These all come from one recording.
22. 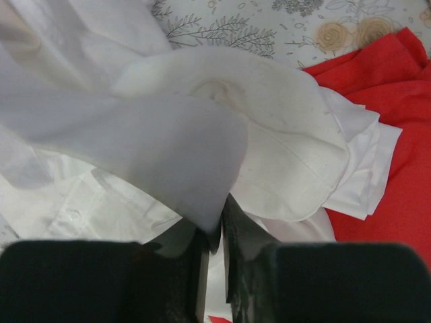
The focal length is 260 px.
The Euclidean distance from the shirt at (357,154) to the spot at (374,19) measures 15.6 centimetres.
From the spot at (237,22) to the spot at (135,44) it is 12.0 centimetres.
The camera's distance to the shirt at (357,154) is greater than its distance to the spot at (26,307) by 16.1 centimetres.
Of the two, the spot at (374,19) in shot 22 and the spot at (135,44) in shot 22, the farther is the spot at (374,19) in shot 22.
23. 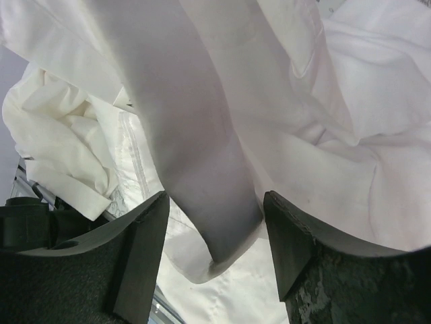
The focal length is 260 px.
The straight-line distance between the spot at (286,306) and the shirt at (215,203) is 5.4 centimetres.
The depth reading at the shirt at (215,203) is 13.1 centimetres.
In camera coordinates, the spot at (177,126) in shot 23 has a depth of 11.3 centimetres.
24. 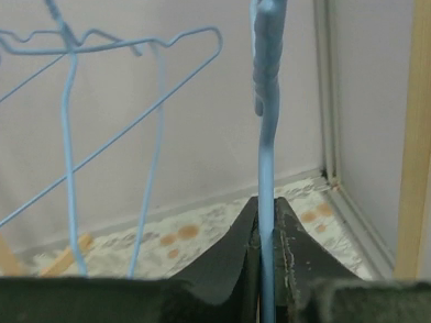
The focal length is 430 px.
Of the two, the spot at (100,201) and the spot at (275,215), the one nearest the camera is the spot at (275,215).
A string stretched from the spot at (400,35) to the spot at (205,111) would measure 38.2 centimetres.
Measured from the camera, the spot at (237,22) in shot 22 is 26.0 centimetres away.
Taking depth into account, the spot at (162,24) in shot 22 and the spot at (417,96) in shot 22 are 25.0 centimetres apart.
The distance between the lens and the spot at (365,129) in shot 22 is 18.9 centimetres.
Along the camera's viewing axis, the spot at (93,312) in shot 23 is 6.6 centimetres out.
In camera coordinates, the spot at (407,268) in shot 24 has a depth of 22.2 centimetres.
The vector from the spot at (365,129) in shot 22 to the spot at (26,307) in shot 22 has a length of 20.9 centimetres.
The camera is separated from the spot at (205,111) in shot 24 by 79.3 centimetres.
